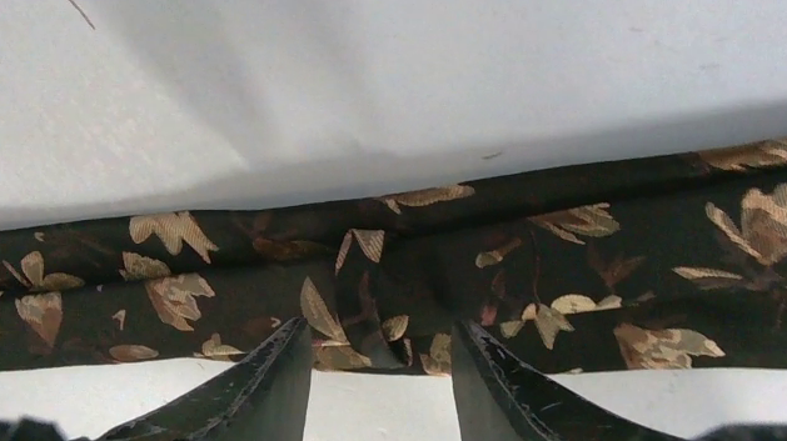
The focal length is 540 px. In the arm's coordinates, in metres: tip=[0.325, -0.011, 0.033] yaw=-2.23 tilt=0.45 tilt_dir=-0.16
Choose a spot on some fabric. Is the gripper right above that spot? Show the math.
Fabric: at (713, 257)
Where the gripper would land: (381, 322)
Gap right in the picture: about 0.083 m
Gap up in the picture: about 0.023 m
Picture right, in the arm's axes = (cos(yaw), sin(yaw)) = (cos(-2.23), sin(-2.23)) = (-0.612, -0.790)
Picture up, in the arm's axes = (-sin(yaw), cos(yaw)) = (0.790, -0.612)
Move = gap right * picture right + gap up * picture up = 0.083 * (-0.612, -0.790) + 0.023 * (0.790, -0.612) = (-0.033, -0.080) m
New position = tip + move = (0.325, -0.011) + (-0.033, -0.080) = (0.292, -0.091) m
Distance to move = sqrt((-0.033)^2 + (-0.080)^2) = 0.087 m
Lined up (within 0.02 m)? 0.087 >= 0.02, so no
